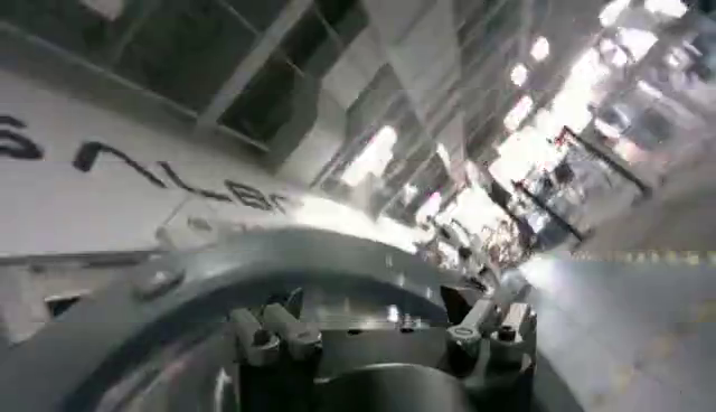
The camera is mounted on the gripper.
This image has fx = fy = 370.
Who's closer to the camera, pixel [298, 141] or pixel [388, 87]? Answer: pixel [298, 141]
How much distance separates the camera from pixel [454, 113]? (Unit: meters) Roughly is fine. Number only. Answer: 7.2
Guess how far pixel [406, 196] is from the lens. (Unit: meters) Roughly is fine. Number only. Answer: 6.9
